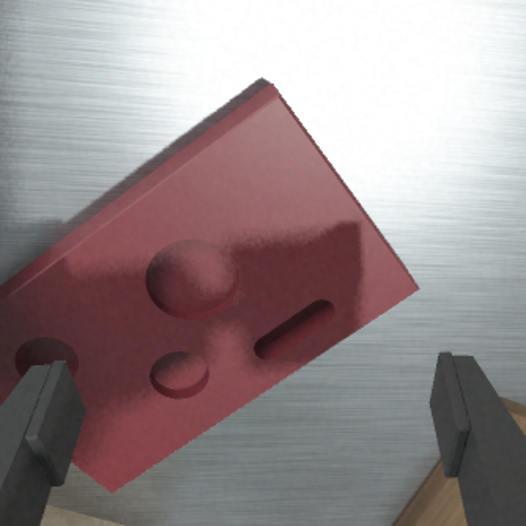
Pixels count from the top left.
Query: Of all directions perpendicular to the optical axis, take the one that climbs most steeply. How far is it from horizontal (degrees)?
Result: 28
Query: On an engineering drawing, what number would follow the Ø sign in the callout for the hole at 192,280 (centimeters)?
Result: 2
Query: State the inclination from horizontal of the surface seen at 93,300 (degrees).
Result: 0
